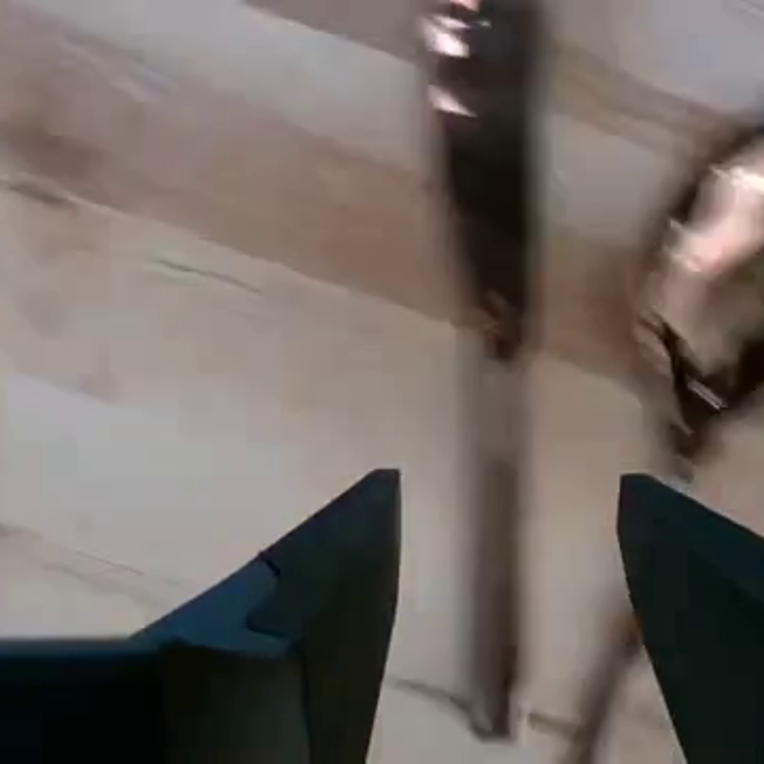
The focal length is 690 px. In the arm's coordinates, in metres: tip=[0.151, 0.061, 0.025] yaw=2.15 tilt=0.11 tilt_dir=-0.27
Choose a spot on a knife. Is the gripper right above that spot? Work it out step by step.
Knife: pixel (489, 234)
Where the gripper would land: (518, 399)
Offset right in the image ≈ -0.007 m
Offset up in the image ≈ 0.033 m
Image right, in the arm's axes = (cos(yaw), sin(yaw)) = (cos(2.15), sin(2.15)) = (-0.547, 0.837)
Image up, in the arm's axes = (-sin(yaw), cos(yaw)) = (-0.837, -0.547)
Move = offset right · image right + offset up · image up = -0.007 · (-0.547, 0.837) + 0.033 · (-0.837, -0.547) = (-0.024, -0.024) m
Target = tip + move = (0.151, 0.061) + (-0.024, -0.024) = (0.127, 0.037) m
Length of the move = √((-0.024)² + (-0.024)²) = 0.034 m
Lined up (within 0.02 m)? 0.034 ≥ 0.02, so no
